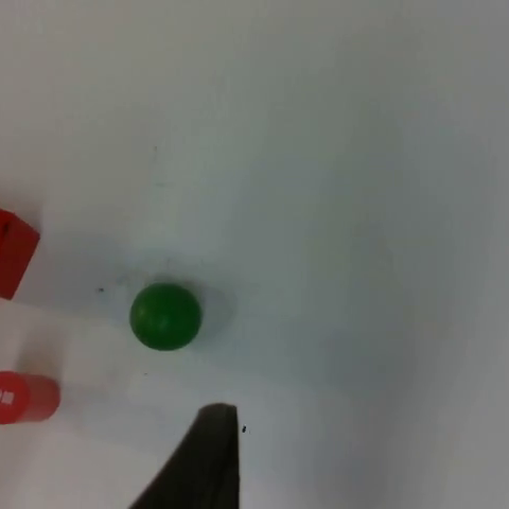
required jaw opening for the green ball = 4.3 cm
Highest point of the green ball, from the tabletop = 4.0 cm
